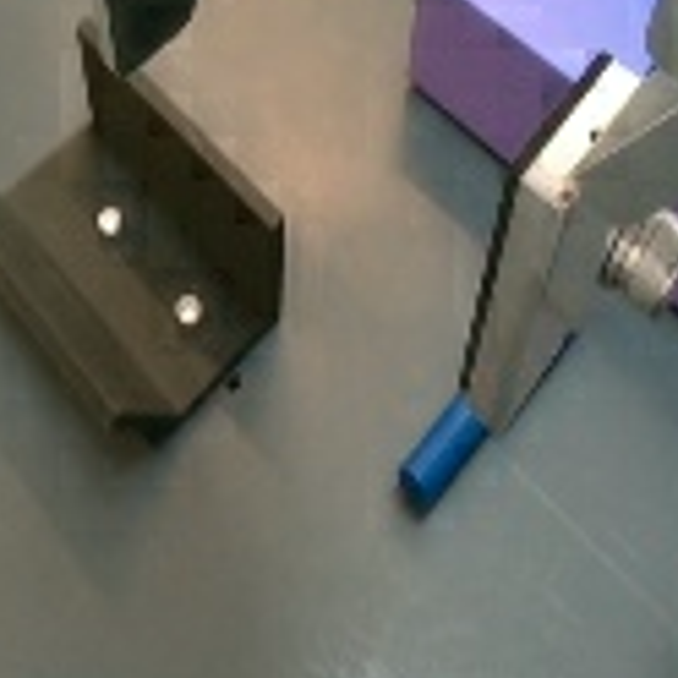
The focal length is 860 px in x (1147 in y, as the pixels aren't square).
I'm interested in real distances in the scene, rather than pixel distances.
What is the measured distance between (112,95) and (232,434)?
124 millimetres

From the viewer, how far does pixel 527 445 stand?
1.127 ft

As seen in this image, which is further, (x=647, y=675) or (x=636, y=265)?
(x=647, y=675)

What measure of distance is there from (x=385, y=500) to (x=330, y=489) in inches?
0.83

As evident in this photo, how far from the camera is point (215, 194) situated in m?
0.34

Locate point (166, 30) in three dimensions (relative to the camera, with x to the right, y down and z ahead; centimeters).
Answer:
(-3.4, -4.6, 16.7)

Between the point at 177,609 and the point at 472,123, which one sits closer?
the point at 177,609

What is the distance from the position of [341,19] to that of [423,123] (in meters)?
0.07

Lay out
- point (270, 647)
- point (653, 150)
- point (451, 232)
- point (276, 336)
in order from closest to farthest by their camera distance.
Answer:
point (653, 150) < point (270, 647) < point (276, 336) < point (451, 232)

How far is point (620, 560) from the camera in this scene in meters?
0.33

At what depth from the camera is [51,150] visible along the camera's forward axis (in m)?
0.39

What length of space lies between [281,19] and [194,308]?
6.05 inches

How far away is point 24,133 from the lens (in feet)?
1.30

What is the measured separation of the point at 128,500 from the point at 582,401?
18.3 cm

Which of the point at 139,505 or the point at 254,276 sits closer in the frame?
the point at 139,505

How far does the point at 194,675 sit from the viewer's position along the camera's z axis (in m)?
0.29

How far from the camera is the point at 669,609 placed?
1.045 feet

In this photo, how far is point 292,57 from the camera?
429 mm

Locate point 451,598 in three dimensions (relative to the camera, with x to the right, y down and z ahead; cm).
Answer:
(4.0, 7.1, 31.3)

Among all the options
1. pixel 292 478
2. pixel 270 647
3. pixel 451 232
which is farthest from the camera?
pixel 451 232

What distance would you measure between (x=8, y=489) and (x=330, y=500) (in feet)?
0.41

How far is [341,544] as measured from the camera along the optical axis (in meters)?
0.32

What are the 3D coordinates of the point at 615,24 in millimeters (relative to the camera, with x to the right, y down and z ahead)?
(116, -100, 372)
